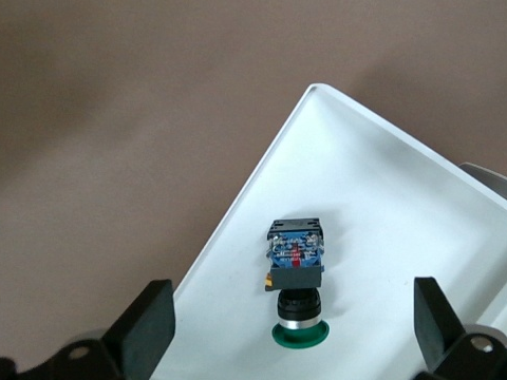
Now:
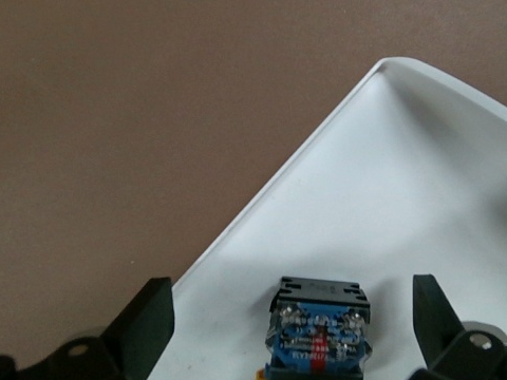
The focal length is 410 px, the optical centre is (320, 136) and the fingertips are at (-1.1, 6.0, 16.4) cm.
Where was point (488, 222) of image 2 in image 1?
[385, 165]
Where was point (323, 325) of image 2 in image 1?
[295, 243]
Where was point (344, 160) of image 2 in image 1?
[298, 147]
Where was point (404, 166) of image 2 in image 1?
[334, 144]
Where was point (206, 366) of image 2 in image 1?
[239, 275]
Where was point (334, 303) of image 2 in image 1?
[300, 230]
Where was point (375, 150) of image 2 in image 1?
[316, 138]
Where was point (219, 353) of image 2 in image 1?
[245, 267]
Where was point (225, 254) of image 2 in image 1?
[239, 213]
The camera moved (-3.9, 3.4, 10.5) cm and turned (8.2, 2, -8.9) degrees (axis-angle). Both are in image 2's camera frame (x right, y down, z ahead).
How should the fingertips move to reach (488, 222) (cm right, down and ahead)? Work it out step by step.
In image 1: (385, 165)
Lens distortion: small
Corrected for the turn = (385, 165) rotated by (-8.2, -2, 8.9) degrees = (362, 233)
Shift in x = 362 - 488 = -126 px
Pixels from centre = 362 - 320 = 42 px
Depth = (focal length * move right - pixels from centre * move ahead) / shift = (410 * (-3.9) - 42 * 10.5) / (-126) = (-1599 - 441) / (-126) = -2040 / (-126) = 16.2 cm
Right of the camera = (x - centre x) * depth / focal length = (488 - 320) * 16.2 / 410 = 6.6 cm
Down from the camera = (y - centre y) * depth / focal length = (222 - 136) * 16.2 / 410 = 3.4 cm
From the fingertips = (right, down, depth) - fingertips = (6.6, 3.4, 16.2) - (-1.1, 6.0, 16.4) = (7.7, -2.6, -0.2) cm
Between the fingers? no
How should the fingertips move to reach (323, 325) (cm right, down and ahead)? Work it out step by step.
In image 1: (295, 243)
Lens distortion: small
Corrected for the turn = (295, 243) rotated by (-8.2, -2, 8.9) degrees = (257, 302)
Shift in x = 257 - 323 = -66 px
Pixels from centre = 257 - 320 = -63 px
Depth = (focal length * move right - pixels from centre * move ahead) / shift = (410 * (-3.9) - (-63) * 10.5) / (-66) = (-1599 - (-661.5)) / (-66) = -937.5 / (-66) = 14.2 cm
Right of the camera = (x - centre x) * depth / focal length = (323 - 320) * 14.2 / 410 = 0.1 cm
Down from the camera = (y - centre y) * depth / focal length = (325 - 136) * 14.2 / 410 = 6.5 cm
From the fingertips = (right, down, depth) - fingertips = (0.1, 6.5, 14.2) - (-1.1, 6.0, 16.4) = (1.2, 0.5, -2.2) cm
Between the fingers? yes
